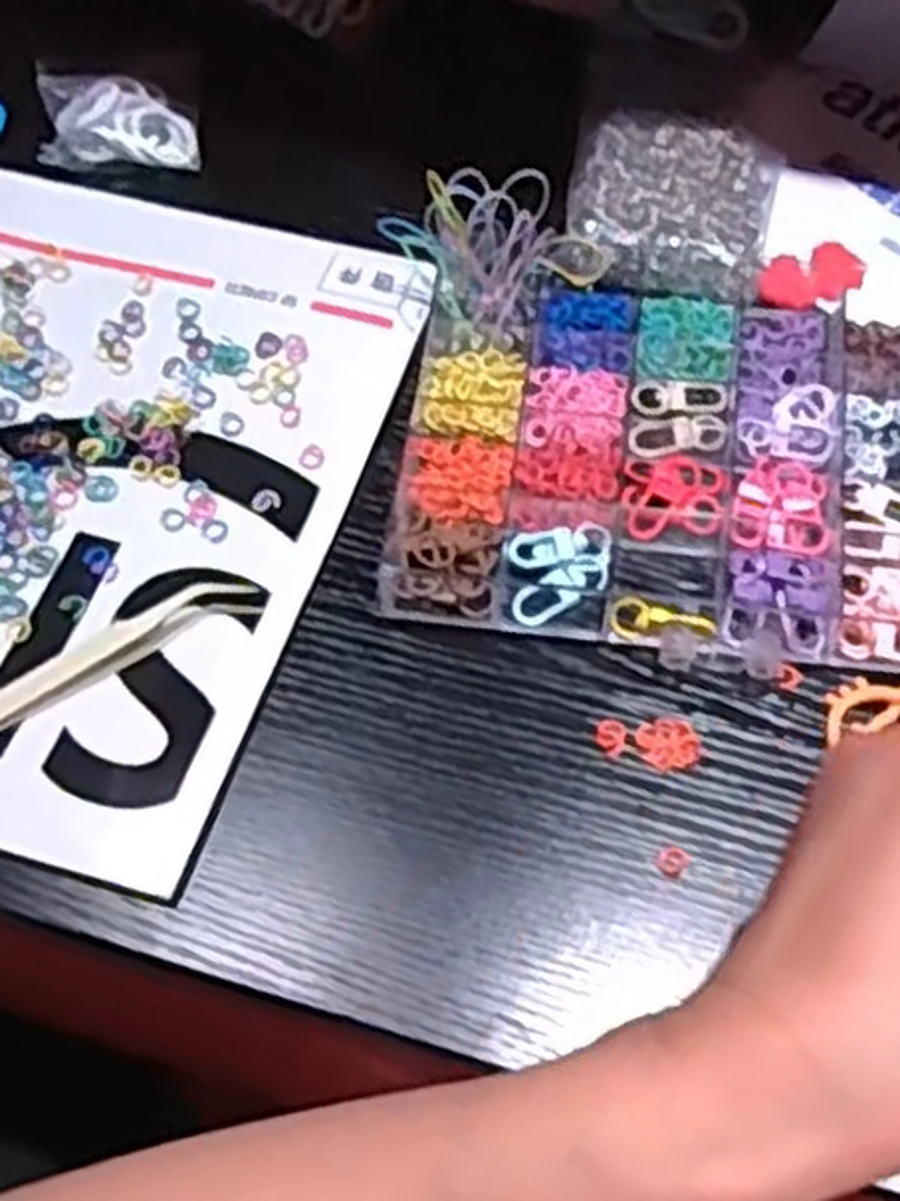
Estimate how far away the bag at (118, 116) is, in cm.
49.2
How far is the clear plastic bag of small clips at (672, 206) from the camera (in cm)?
47.3
